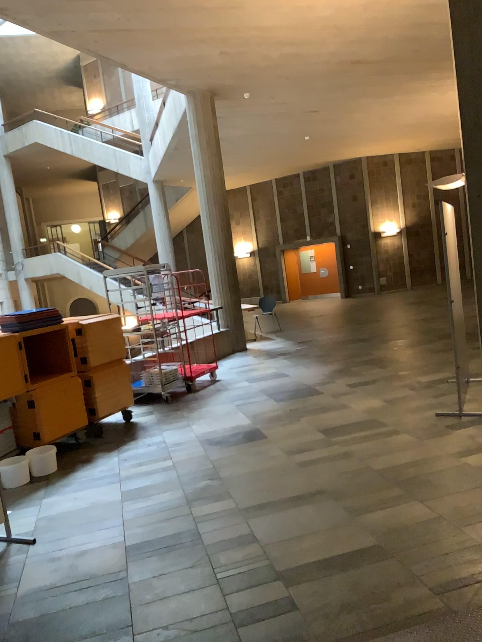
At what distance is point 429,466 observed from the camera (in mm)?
3799

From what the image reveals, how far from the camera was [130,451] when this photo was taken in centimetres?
494

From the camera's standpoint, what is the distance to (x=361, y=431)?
4684 millimetres

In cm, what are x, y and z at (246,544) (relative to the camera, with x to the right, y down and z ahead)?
(2, 130, 310)

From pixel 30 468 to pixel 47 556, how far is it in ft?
4.53

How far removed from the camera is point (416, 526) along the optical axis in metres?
3.03

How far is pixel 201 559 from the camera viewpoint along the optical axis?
9.86 ft

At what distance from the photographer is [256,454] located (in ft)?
14.7

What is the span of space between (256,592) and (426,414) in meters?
2.77

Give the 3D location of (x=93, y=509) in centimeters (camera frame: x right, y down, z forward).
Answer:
(-107, 136, 385)

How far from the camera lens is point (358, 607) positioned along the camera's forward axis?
244cm

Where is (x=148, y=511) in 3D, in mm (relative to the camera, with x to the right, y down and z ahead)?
(-645, 1325, 3689)

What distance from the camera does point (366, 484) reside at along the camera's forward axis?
3.67 metres

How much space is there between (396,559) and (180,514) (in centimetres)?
146

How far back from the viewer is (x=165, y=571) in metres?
2.93
